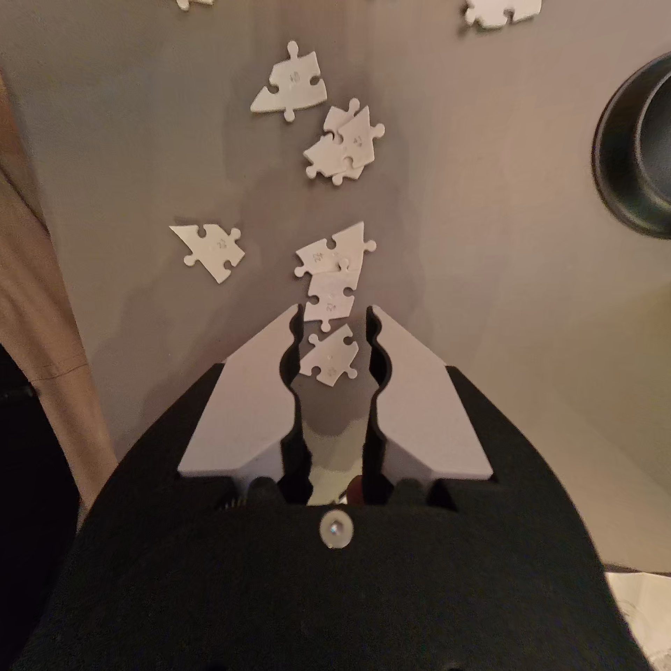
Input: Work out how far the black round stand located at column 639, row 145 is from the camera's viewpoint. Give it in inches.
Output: That's 5.3 inches.
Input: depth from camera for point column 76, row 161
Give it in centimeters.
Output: I'd say 16.2 centimeters.
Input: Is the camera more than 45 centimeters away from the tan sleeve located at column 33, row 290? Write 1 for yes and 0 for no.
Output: 0
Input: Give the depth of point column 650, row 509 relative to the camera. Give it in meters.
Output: 0.167 meters.
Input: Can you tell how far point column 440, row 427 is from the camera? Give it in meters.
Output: Approximately 0.073 meters.
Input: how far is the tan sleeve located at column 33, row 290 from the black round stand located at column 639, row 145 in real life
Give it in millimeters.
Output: Straight line: 353 millimeters.
